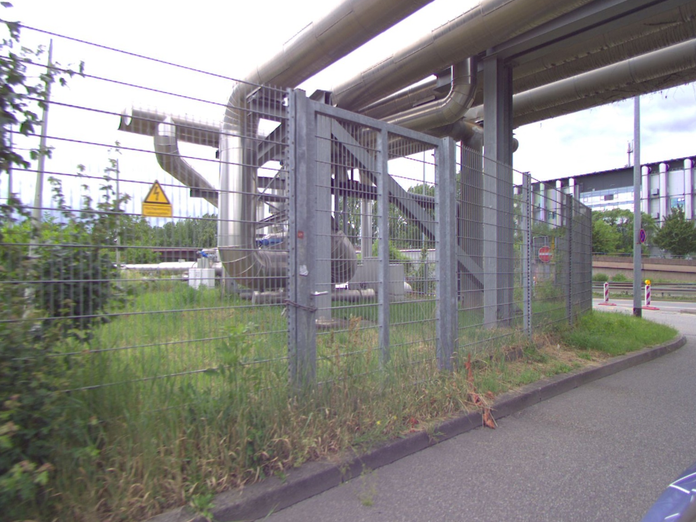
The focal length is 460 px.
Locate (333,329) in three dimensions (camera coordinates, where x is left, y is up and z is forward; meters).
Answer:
(0.25, -1.08, 7.50)

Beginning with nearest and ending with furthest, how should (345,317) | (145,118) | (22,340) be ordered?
(145,118) < (22,340) < (345,317)

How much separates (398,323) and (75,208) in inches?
248

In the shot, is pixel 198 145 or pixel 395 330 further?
pixel 395 330

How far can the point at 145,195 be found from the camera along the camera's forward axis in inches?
111

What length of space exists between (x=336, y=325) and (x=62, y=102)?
567cm

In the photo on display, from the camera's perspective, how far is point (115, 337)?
6656mm

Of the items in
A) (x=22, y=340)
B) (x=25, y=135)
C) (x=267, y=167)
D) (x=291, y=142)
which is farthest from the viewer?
(x=22, y=340)

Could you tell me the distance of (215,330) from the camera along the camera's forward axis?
721 cm

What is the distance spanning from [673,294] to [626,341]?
27.6m

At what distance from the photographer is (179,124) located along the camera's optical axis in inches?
118

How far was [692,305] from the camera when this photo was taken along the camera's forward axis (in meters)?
26.2

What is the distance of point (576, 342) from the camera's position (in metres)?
7.82

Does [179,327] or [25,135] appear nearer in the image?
[25,135]

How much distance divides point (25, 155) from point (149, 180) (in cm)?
68

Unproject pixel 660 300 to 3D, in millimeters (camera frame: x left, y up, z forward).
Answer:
(-18859, -2305, 29164)

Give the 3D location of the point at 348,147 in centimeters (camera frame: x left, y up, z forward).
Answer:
(0, 96, 405)

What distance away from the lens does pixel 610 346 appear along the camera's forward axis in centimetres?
764

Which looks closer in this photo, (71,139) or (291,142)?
(71,139)

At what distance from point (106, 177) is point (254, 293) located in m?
9.41

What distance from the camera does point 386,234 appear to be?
14.3 feet

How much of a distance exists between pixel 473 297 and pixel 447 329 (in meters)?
3.58

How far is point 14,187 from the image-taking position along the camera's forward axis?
2.47 metres
